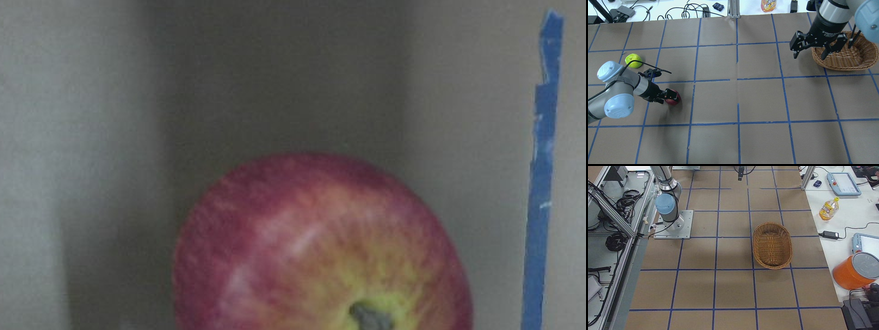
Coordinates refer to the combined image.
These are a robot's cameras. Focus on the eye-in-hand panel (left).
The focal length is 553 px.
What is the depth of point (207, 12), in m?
0.160
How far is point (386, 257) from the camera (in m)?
0.121
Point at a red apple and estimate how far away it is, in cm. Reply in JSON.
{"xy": [321, 305], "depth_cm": 11.7}
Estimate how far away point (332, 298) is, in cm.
11.8
